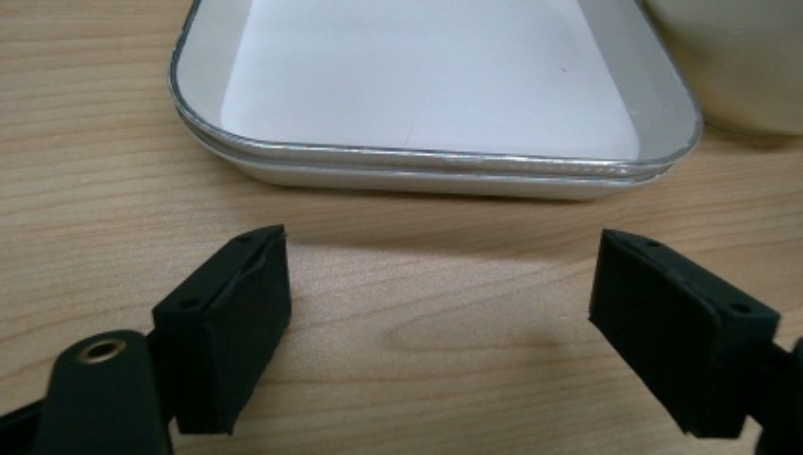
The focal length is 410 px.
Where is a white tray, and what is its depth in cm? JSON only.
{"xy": [500, 97], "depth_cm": 14.4}
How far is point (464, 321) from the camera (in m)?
0.108
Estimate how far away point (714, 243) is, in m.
0.133
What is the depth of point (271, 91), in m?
0.132
